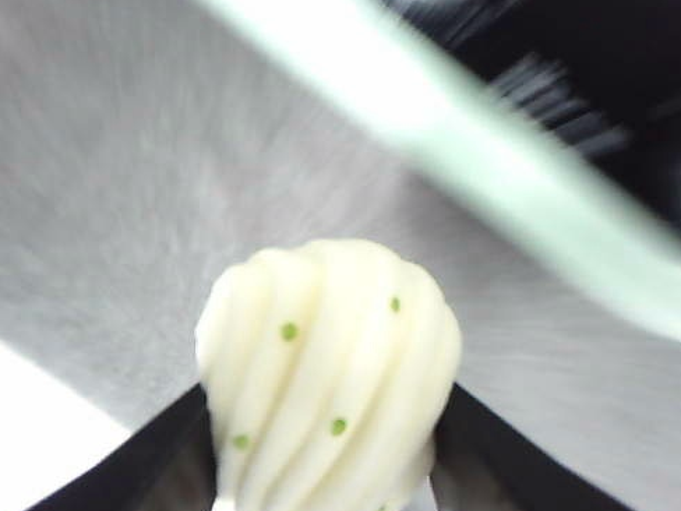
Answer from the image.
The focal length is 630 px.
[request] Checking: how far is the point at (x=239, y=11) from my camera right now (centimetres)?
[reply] Approx. 13.6 cm
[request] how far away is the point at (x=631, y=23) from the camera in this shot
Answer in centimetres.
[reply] Approx. 12.8 cm
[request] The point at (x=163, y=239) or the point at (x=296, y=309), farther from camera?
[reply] The point at (x=163, y=239)
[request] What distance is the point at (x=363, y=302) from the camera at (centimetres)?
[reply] Approx. 9.8 cm
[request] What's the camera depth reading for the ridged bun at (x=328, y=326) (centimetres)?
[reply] Approx. 9.6 cm
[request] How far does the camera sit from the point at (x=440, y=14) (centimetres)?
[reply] Approx. 12.9 cm
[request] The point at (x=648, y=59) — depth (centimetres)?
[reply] Approx. 12.9 cm
